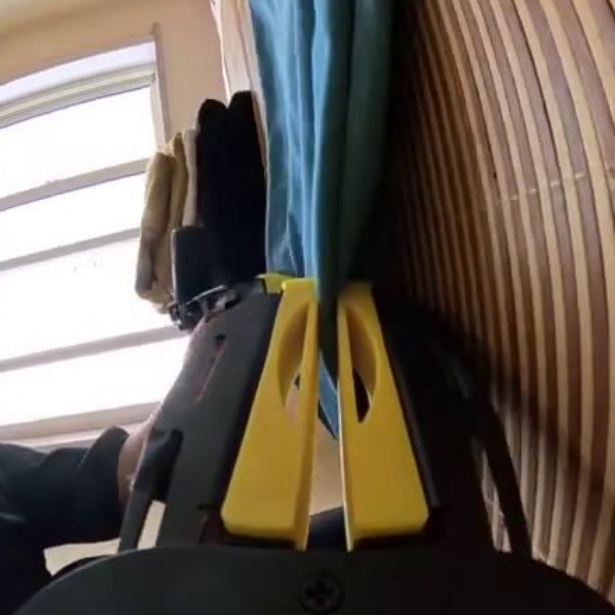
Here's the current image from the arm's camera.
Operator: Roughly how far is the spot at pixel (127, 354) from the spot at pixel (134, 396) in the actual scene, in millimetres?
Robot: about 210 mm
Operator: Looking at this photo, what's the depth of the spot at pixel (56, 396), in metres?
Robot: about 1.764 m
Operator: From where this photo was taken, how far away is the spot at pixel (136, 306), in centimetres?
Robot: about 177.4 cm
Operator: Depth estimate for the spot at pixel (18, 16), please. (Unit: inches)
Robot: about 48.7 in
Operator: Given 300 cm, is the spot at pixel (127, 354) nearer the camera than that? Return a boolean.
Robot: true
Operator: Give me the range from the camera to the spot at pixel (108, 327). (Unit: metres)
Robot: about 1.766 m
